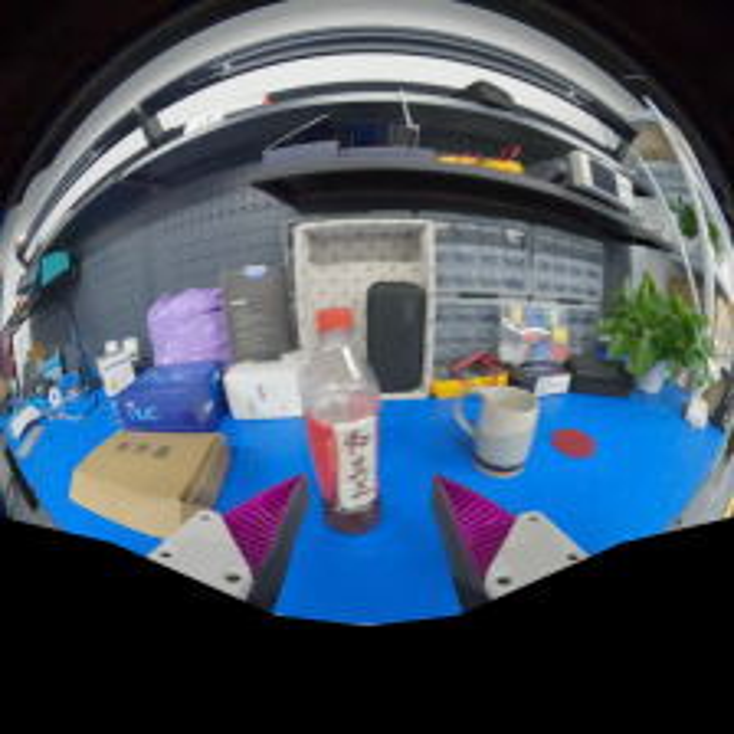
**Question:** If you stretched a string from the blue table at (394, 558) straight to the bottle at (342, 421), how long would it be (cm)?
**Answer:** My estimate is 15.8 centimetres.

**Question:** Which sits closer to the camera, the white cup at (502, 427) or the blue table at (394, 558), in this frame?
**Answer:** The blue table, by the look of it.

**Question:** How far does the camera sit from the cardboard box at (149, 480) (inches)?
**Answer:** The camera is 9.3 inches from the cardboard box at (149, 480).

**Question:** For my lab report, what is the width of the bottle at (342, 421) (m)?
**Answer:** Close to 0.058 metres.

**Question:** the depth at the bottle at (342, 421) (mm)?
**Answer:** Looks like 215 millimetres.

